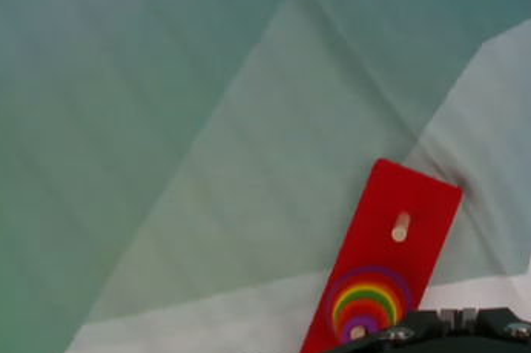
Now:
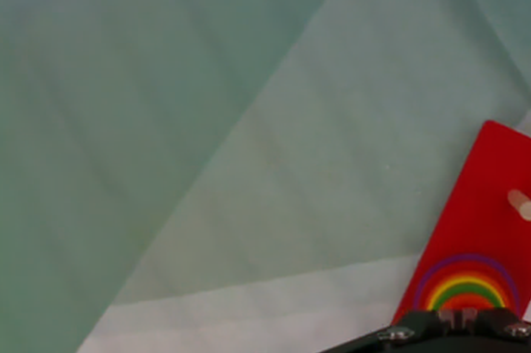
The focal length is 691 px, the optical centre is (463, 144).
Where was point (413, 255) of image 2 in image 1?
[325, 270]
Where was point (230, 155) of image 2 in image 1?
[172, 198]
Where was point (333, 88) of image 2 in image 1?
[252, 138]
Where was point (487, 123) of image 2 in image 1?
[379, 161]
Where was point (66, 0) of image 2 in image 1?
[29, 80]
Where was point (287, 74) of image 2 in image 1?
[214, 129]
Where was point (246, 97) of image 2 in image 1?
[181, 150]
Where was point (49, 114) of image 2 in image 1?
[22, 173]
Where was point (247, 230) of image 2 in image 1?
[190, 258]
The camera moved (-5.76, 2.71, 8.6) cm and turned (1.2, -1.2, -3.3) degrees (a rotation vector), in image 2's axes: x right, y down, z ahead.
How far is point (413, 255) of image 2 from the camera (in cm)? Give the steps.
In image 1: (325, 270)
Lens distortion: small
With the camera's turn undone = (325, 270) rotated by (-1.2, 1.2, 3.3) degrees = (332, 277)
Shift in x = 332 - 413 = -81 px
Pixels from centre = 332 - 463 = -131 px
Depth = (focal length × move right - pixels from centre × move ahead) / shift = (691 × (-5.76) - (-131) × 8.6) / (-81) = (-3980.16 - (-1126.6)) / (-81) = -2853.56 / (-81) = 35.2 cm
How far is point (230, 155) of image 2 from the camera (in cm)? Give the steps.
In image 1: (172, 198)
Lens distortion: small
With the camera's turn undone = (172, 198) rotated by (-1.2, 1.2, 3.3) degrees = (185, 196)
Shift in x = 185 - 230 = -45 px
Pixels from centre = 185 - 463 = -278 px
Depth = (focal length × move right - pixels from centre × move ahead) / shift = (691 × (-5.76) - (-278) × 8.6) / (-45) = (-3980.16 - (-2390.8)) / (-45) = -1589.36 / (-45) = 35.3 cm
